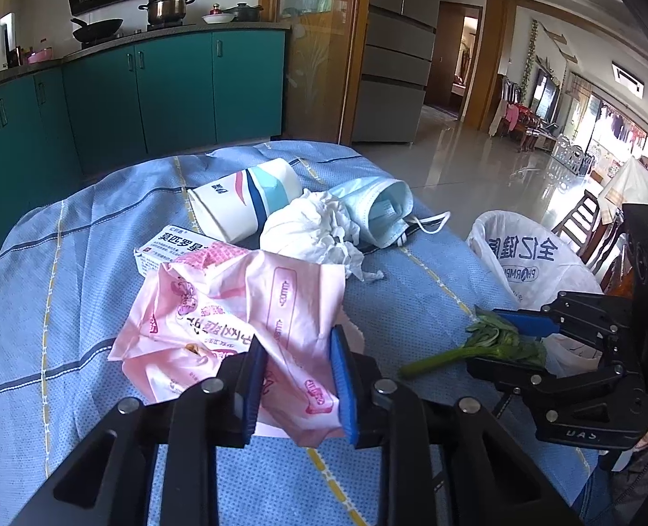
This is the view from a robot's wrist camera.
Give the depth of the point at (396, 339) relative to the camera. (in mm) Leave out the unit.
181
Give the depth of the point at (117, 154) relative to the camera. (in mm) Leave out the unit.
1197
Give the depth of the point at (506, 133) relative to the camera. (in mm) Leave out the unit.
3246
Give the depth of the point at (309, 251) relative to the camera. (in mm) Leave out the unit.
186
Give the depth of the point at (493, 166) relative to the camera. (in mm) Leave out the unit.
2213
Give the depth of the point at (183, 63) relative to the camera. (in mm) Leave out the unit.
1076
